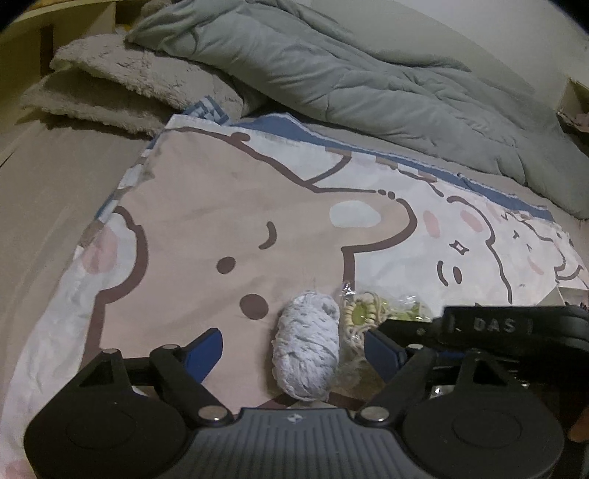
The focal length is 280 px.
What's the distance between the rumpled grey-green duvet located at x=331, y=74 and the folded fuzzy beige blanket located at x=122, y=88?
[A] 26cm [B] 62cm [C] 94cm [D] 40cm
D
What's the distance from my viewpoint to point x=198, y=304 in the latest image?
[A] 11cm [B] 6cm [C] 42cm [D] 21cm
D
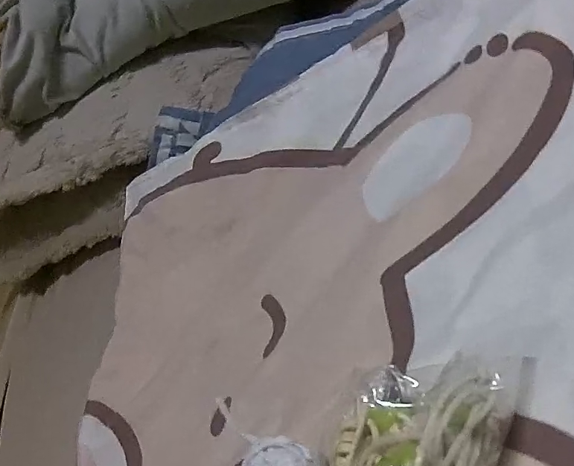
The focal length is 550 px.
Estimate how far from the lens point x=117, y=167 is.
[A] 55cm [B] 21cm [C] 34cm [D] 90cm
A
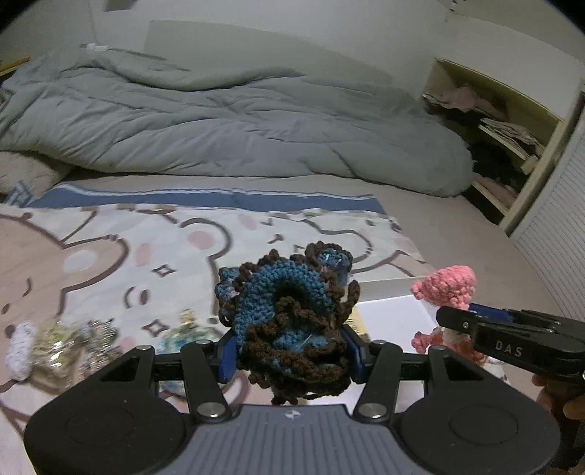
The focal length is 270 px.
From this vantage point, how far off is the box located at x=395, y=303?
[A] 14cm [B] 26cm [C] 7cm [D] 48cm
D
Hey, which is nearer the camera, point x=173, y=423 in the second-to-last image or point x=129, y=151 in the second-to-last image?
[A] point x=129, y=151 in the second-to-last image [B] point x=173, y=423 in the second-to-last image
B
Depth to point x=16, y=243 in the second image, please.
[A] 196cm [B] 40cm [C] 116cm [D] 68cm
D
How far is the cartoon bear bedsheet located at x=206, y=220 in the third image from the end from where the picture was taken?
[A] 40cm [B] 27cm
B
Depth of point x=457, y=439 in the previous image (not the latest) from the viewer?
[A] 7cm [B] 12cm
B
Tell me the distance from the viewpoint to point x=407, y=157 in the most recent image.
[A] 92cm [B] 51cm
A
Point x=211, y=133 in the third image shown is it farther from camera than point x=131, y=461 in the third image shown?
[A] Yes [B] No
A
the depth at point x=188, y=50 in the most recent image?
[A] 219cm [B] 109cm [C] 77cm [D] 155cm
C
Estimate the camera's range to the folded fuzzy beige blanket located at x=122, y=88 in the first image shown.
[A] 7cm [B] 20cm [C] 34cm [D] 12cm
C
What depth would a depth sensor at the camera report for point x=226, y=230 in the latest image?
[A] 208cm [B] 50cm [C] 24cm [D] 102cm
B
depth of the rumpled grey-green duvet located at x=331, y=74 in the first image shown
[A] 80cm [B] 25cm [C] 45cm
C
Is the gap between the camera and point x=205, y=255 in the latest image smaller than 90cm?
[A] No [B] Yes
B
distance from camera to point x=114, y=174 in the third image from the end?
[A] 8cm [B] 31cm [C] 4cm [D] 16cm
B
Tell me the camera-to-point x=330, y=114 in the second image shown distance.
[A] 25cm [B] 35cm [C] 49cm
B
